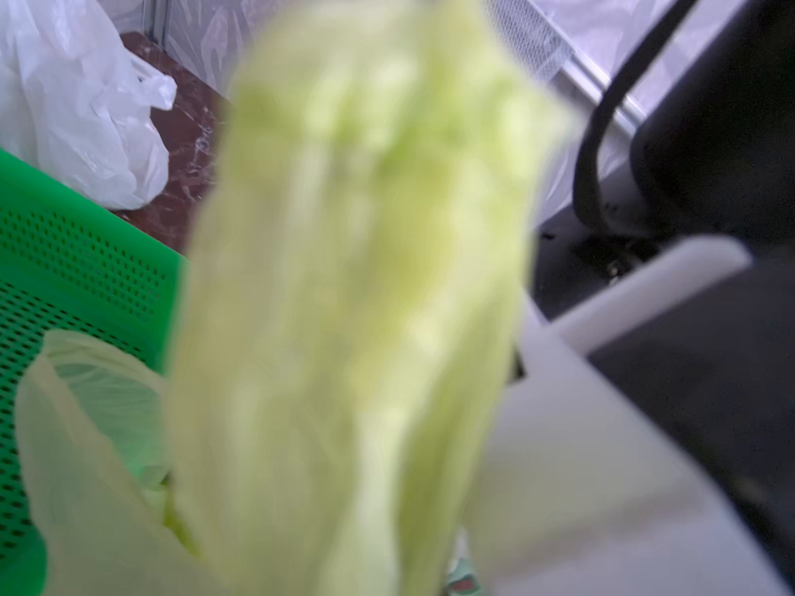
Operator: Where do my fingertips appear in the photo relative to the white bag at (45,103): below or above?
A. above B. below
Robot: B
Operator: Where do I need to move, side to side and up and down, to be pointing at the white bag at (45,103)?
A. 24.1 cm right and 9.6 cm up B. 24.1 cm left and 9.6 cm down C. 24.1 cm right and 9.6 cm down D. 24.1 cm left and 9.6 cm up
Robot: D
